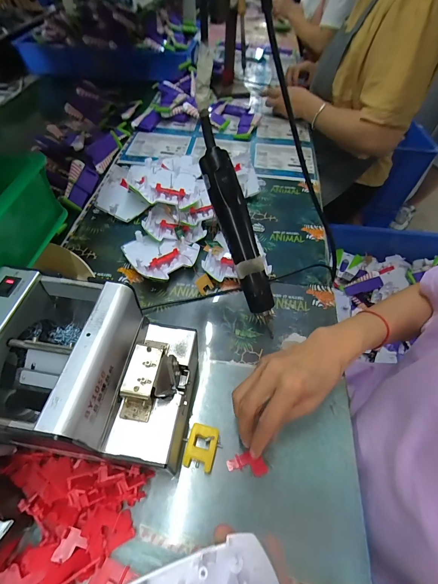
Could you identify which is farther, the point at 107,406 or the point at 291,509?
the point at 291,509

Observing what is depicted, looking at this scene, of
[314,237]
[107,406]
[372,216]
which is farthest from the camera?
[372,216]

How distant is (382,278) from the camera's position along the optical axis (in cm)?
82.9

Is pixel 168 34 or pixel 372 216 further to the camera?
pixel 372 216

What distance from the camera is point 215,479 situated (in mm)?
287

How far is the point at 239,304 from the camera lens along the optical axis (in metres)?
0.416

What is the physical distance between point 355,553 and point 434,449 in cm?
12.8

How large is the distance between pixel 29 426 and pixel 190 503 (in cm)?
17.6

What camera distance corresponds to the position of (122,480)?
0.840ft

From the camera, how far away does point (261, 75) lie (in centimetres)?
86.7

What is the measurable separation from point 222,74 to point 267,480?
3.018ft

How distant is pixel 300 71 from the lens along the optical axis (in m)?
1.044

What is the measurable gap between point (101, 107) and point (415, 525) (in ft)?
2.984

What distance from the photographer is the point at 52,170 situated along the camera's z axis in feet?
1.898

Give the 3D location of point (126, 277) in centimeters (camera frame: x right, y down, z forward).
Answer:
(-14.0, -2.3, 43.5)

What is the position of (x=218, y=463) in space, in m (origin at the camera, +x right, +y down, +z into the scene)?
(-0.001, 0.177, 0.295)

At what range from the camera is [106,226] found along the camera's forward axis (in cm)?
49.4

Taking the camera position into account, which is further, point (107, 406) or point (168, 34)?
point (168, 34)

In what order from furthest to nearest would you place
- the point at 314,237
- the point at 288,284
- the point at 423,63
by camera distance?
1. the point at 423,63
2. the point at 314,237
3. the point at 288,284

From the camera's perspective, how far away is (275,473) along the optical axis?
0.292 meters

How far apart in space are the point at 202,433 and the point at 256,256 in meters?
0.209

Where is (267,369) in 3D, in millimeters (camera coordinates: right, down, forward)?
(45, 72, 265)
